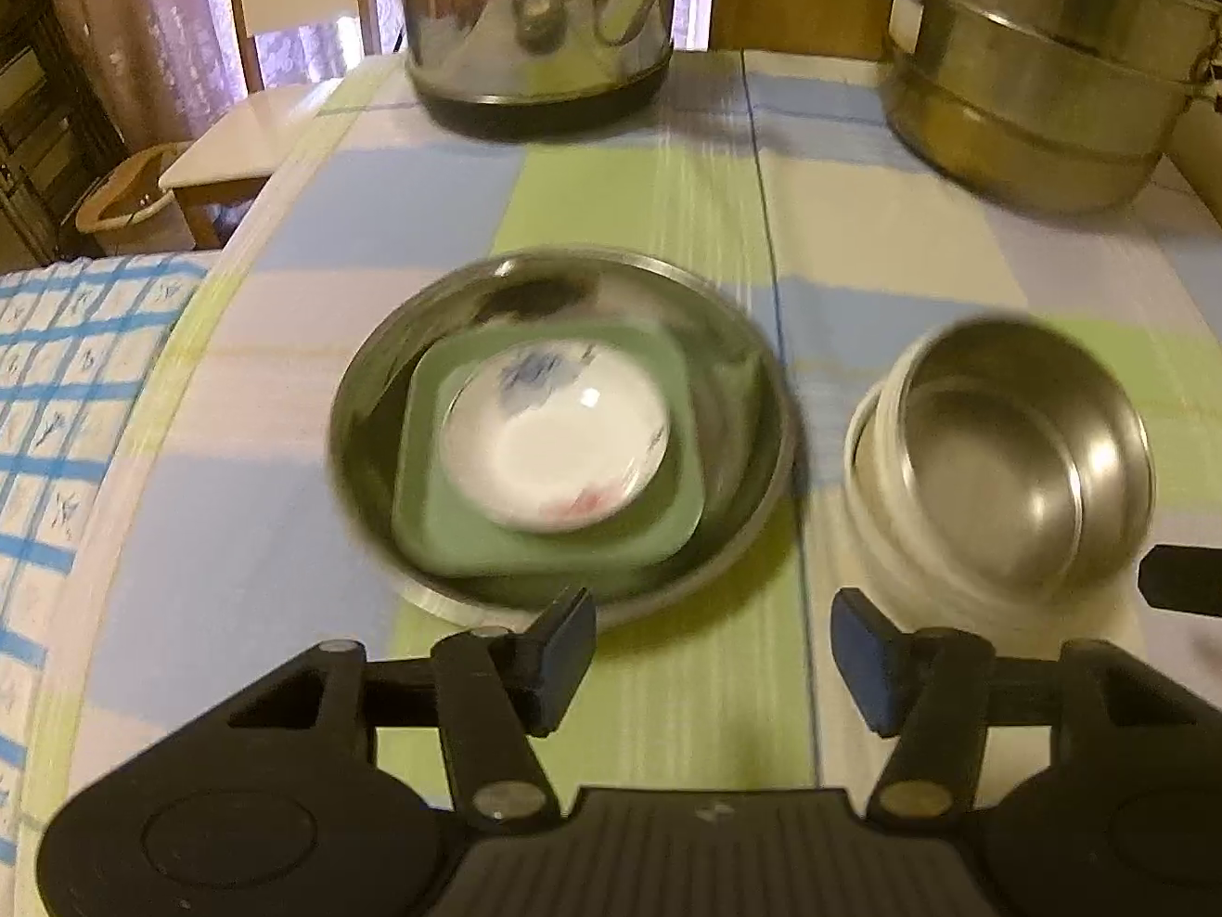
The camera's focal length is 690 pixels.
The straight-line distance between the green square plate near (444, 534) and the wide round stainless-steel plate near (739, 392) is 15.0 cm.
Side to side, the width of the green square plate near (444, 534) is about 14.0 cm.
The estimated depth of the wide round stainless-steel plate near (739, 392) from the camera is 32.6 cm.
